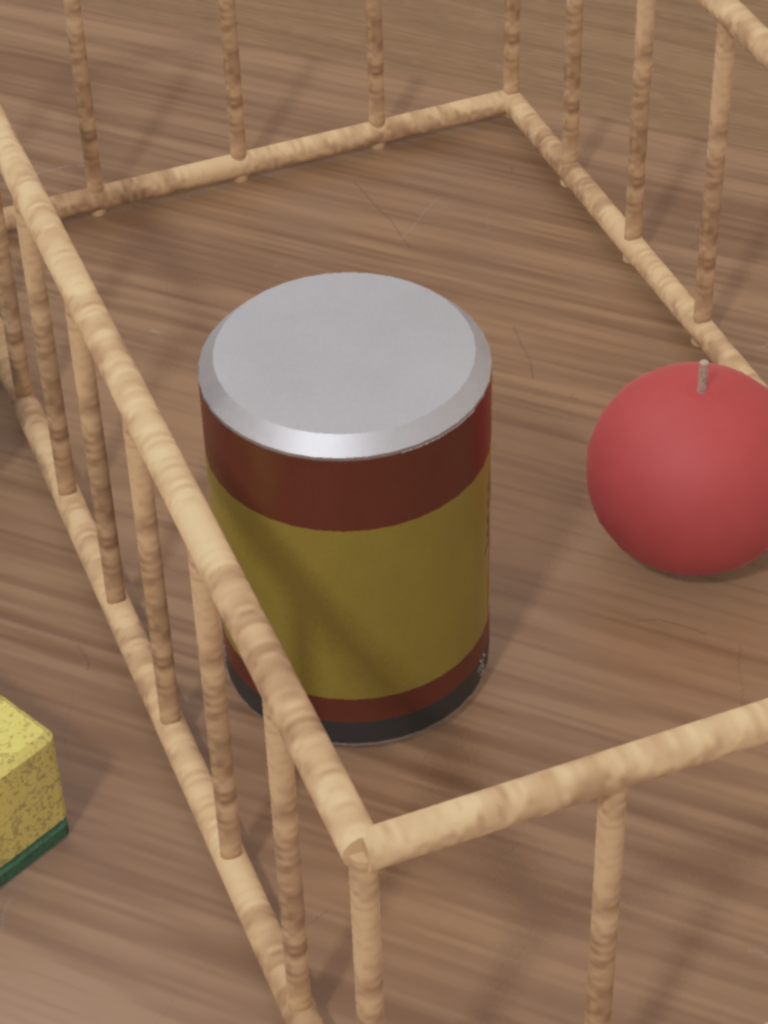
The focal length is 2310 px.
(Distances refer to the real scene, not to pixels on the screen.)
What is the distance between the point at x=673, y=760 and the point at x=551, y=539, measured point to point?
9.3 in
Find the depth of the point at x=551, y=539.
27.0 in
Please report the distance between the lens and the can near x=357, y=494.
22.1 in
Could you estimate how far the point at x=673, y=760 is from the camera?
17.9 in
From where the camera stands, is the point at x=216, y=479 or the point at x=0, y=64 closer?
the point at x=216, y=479
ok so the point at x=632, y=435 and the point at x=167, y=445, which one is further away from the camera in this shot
the point at x=632, y=435
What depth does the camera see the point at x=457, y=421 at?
22.1 in
